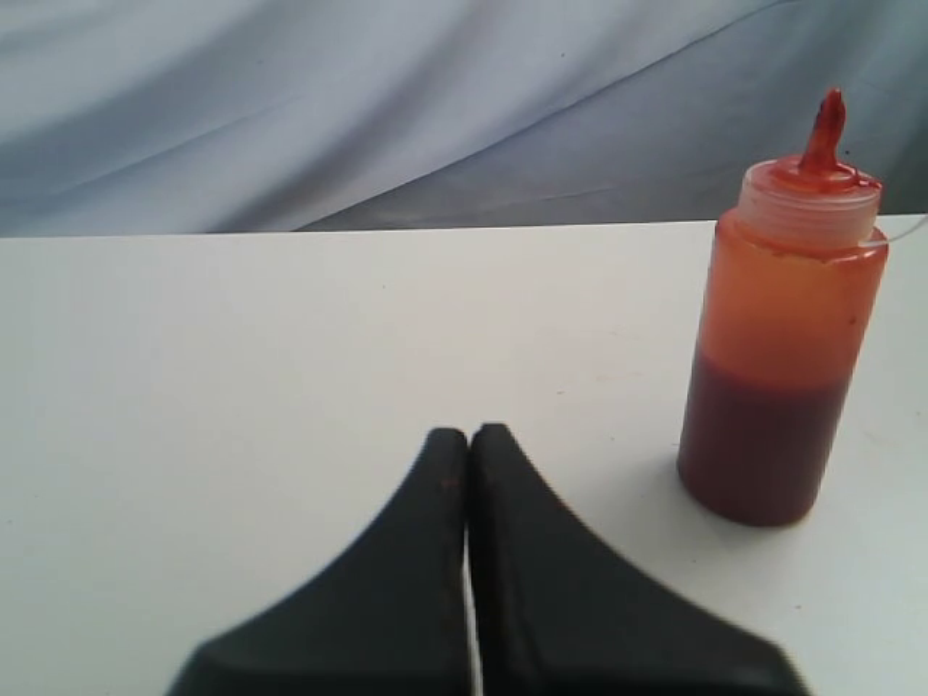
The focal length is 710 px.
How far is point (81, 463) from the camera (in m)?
0.421
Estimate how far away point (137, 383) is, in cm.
48.9
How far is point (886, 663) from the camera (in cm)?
29.8
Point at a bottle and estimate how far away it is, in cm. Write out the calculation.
Pixel: (782, 326)
Edges: (723, 517), (843, 99)
Size in the image = sqrt((843 - 723)**2 + (517 - 99)**2) = 435 px
Real size ~ 20.6 cm
Distance = focal length * real size / size in the image = 710 * 20.6 / 435 = 33.6 cm
